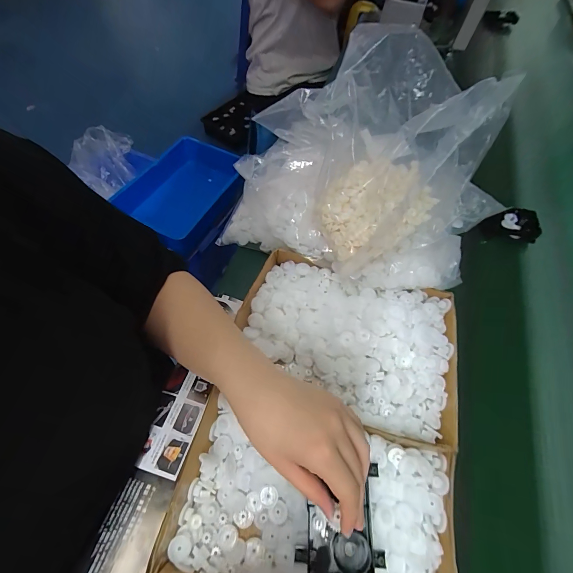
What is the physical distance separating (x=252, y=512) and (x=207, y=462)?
0.07m

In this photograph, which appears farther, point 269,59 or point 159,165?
point 159,165

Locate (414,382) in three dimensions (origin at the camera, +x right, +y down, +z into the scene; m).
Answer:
(0.153, 0.115, 0.383)

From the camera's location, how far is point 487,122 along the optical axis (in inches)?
14.49

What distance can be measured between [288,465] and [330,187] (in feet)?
1.12

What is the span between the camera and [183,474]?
32.3cm

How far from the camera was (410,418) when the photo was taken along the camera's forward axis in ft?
1.23

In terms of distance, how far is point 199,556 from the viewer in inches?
12.09

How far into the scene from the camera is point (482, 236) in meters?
0.56

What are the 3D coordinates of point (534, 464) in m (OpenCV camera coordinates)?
(0.495, 0.354, 0.638)

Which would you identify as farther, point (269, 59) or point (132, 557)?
point (269, 59)

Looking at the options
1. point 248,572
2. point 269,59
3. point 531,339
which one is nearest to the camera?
point 248,572

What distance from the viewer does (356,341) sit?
0.40m

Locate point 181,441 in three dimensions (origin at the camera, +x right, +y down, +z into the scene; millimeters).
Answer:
(-121, 180, 370)

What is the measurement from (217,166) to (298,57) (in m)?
0.39

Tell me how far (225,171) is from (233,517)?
3.132ft

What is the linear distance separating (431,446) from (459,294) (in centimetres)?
38.4

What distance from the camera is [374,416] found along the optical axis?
385mm

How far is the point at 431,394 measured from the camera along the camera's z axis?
37.7 centimetres

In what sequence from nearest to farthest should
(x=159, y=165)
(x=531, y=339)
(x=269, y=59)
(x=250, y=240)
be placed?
(x=250, y=240)
(x=531, y=339)
(x=269, y=59)
(x=159, y=165)

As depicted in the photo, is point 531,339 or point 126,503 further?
point 531,339

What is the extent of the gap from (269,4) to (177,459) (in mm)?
943

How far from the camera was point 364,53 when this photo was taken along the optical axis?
37.5 centimetres
